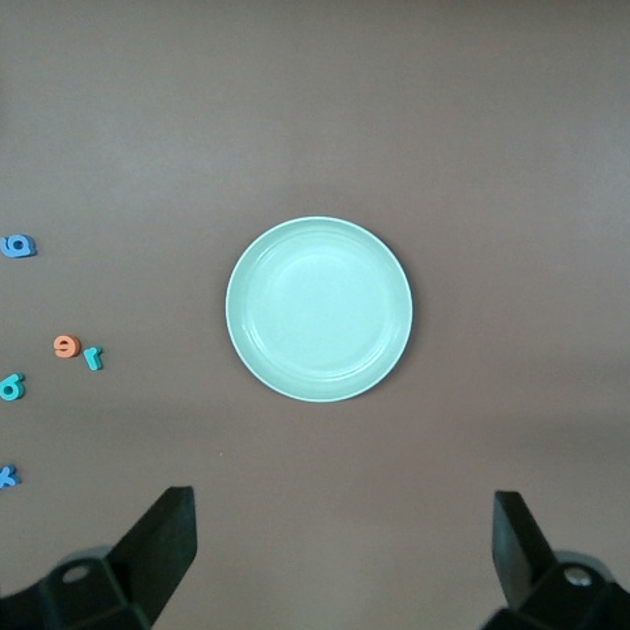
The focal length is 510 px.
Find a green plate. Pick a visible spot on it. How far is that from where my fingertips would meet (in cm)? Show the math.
Where the fingertips would meet: pixel (349, 501), depth ≈ 16.4 cm
Green plate: pixel (319, 294), depth ≈ 55.6 cm
Ahead = object depth - fingertip depth = 55.6 - 16.4 = 39.2 cm
Right of the fingertips ≈ -5.8 cm
Down from the fingertips ≈ -8.4 cm
Total distance = sqrt(ahead^2 + right^2 + down^2) = sqrt(39.2^2 + (-5.8)^2 + (-8.4)^2) = 40.5 cm
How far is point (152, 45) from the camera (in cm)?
52.9
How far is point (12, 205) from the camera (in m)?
0.559
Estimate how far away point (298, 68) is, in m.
0.526
